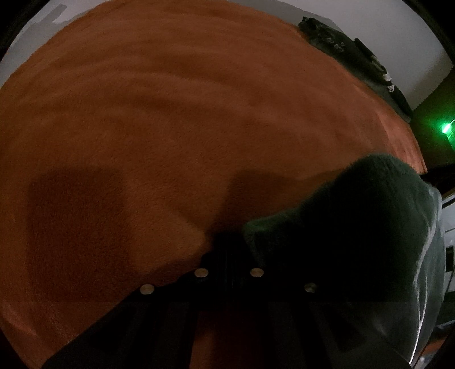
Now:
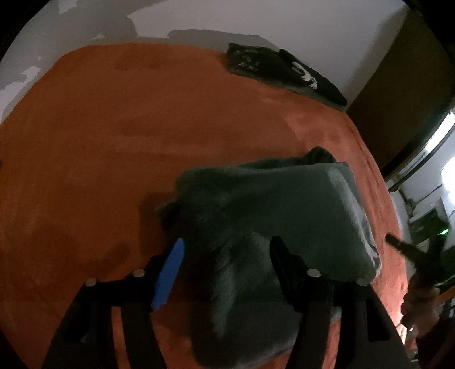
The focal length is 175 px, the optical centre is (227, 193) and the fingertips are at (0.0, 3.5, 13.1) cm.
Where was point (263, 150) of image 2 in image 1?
[369, 150]
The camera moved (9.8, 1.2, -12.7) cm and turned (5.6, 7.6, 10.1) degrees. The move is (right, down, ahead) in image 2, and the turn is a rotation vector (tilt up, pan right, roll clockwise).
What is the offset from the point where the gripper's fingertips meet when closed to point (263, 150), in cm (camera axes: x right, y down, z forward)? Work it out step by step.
In image 1: (369, 150)
Lens distortion: too large to triangulate
Estimated depth ≈ 34.7 cm
Right of the camera ≈ 7.3 cm
Down from the camera ≈ -8.7 cm
From the fingertips = (right, down, depth) - fingertips = (7.3, -8.7, 34.7) - (0.0, 3.5, 13.1) = (7.3, -12.2, 21.6) cm
Would the fingertips close on that exact spot? no
